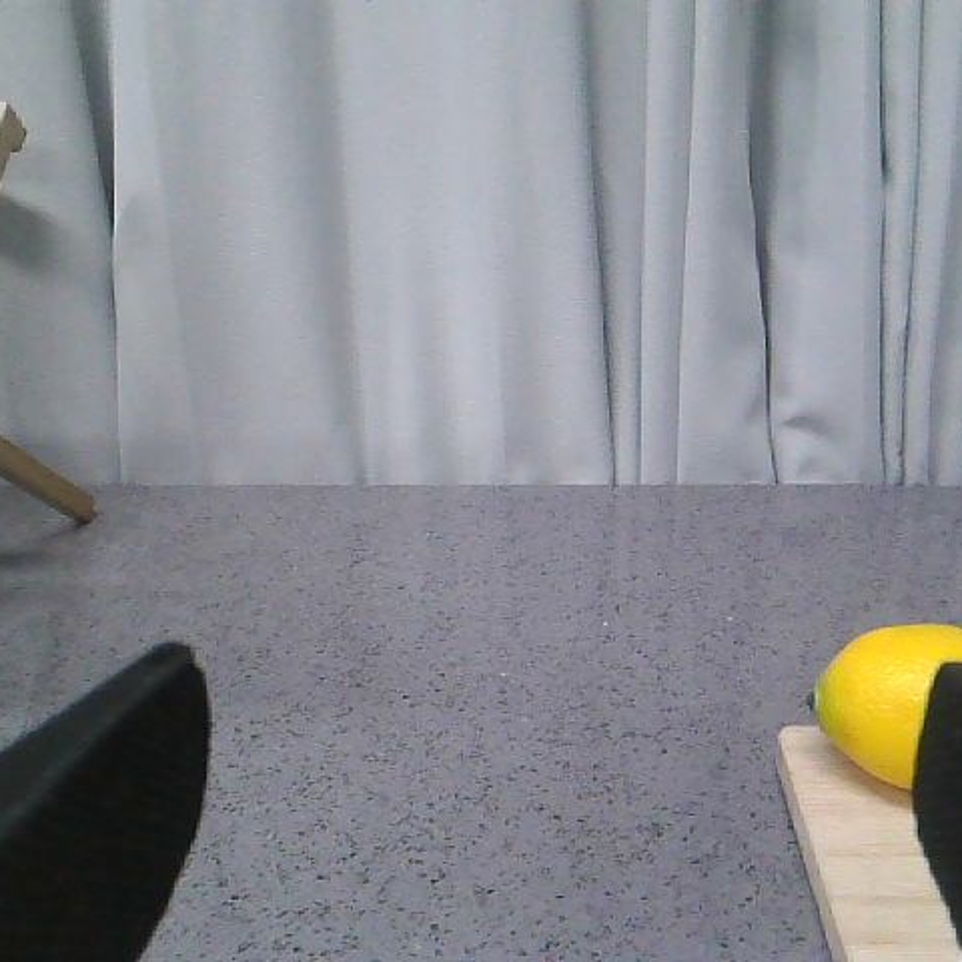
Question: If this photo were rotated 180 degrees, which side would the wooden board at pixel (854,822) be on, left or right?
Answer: left

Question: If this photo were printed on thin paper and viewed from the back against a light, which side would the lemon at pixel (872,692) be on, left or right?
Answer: left

